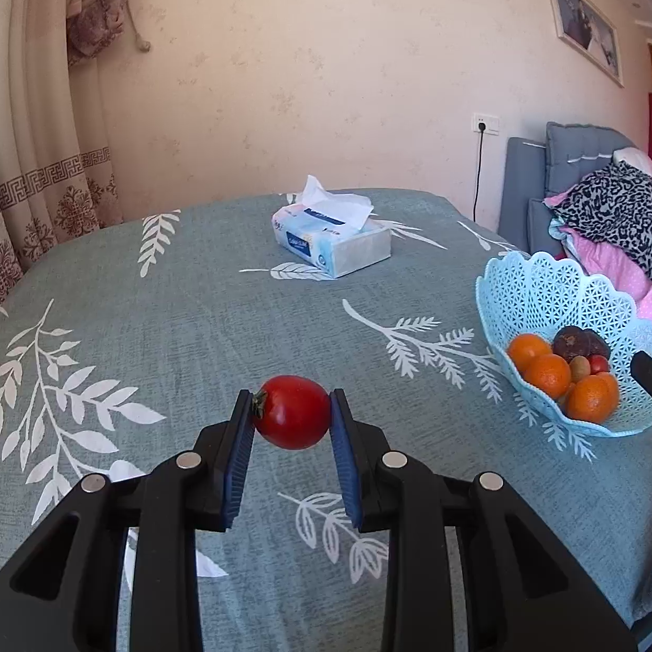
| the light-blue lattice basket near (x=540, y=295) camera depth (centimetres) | 26.0 |
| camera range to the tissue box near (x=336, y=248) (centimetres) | 32.7 |
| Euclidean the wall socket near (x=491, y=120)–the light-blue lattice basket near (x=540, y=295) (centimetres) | 135.0 |
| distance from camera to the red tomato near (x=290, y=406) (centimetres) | 10.6 |
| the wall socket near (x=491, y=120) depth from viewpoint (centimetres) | 105.6 |
